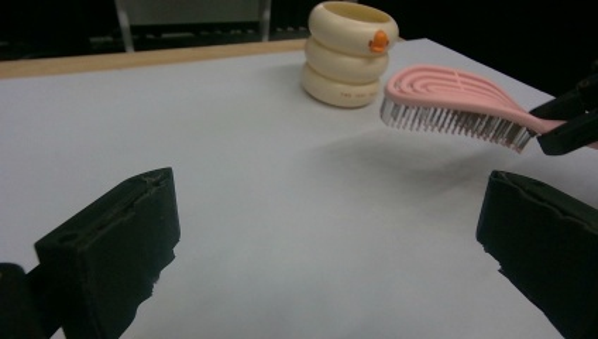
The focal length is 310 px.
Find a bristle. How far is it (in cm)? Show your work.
Pixel: (495, 130)
Edge pixels: (381, 109), (529, 138)
Span in pixels = sqrt((529 - 381)^2 + (138 - 109)^2) = 151 px
Physical span ≈ 11.9 cm
Depth = focal length * physical span / span in pixels = 310 * 11.9 / 151 = 24.4 cm
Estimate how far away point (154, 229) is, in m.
0.08
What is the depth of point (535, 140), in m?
0.39
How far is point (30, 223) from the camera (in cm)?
19.9
